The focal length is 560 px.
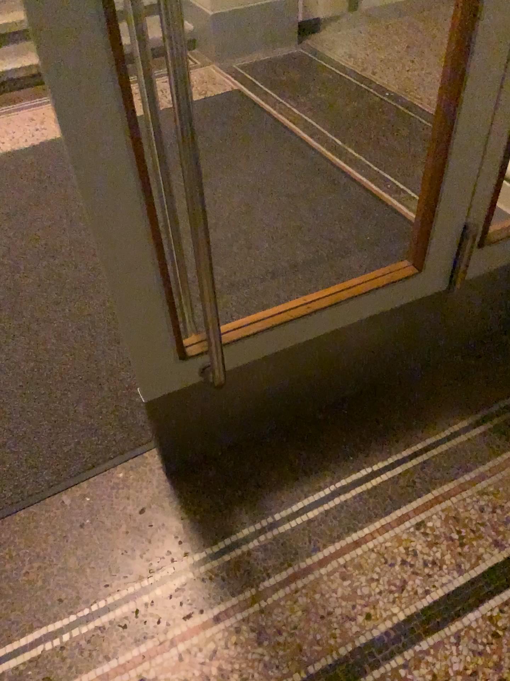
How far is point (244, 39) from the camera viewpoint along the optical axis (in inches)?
139

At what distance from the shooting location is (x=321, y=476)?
4.88ft

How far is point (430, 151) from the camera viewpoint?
1.19 m

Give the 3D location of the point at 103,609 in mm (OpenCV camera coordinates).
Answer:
(-339, 622, 1273)

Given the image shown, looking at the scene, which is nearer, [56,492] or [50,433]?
[56,492]

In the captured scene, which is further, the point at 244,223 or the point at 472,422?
the point at 244,223

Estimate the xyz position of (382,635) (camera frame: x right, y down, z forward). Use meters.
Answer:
(0.28, 0.65, 1.21)

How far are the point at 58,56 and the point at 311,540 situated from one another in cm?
114

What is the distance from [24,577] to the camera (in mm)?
1333

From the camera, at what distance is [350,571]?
131cm

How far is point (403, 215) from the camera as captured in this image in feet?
7.43

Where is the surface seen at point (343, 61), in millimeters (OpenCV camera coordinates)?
(379, -1158, 2404)

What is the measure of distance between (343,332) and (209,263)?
0.42 metres

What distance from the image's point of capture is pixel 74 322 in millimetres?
1943

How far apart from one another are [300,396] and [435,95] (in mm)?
803

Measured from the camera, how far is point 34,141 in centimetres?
290

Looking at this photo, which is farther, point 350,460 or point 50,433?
point 50,433

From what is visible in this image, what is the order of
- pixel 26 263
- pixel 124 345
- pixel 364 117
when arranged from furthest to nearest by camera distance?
pixel 364 117 > pixel 26 263 > pixel 124 345

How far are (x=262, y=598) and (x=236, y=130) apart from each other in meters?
2.33

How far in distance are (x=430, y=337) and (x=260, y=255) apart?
78 centimetres

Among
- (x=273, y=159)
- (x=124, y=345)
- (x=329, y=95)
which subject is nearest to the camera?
(x=124, y=345)

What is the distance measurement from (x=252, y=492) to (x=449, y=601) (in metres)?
0.52

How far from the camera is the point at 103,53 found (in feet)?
2.56
